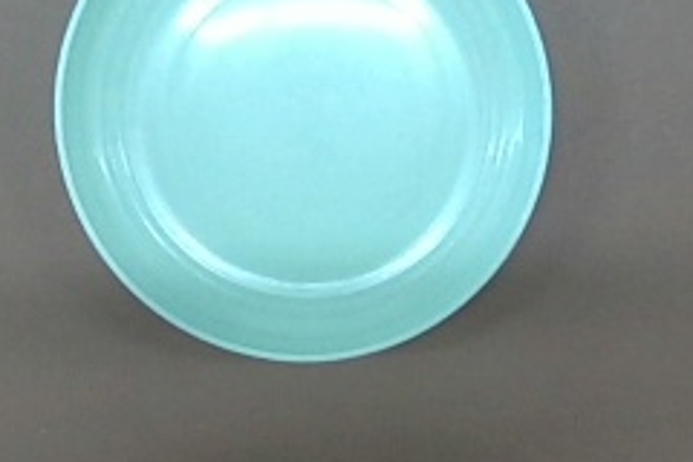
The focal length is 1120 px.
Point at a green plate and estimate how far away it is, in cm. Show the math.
Position in the image: (301, 79)
Opposite edges: (56, 111), (550, 111)
Size in pixels = 550 - 56 = 494 px
True size ~ 19.8 cm
Depth = focal length * true size / size in pixels = 1120 * 19.8 / 494 = 44.9 cm
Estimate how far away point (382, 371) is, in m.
0.492
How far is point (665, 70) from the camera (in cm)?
46.7
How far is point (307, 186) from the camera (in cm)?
47.1
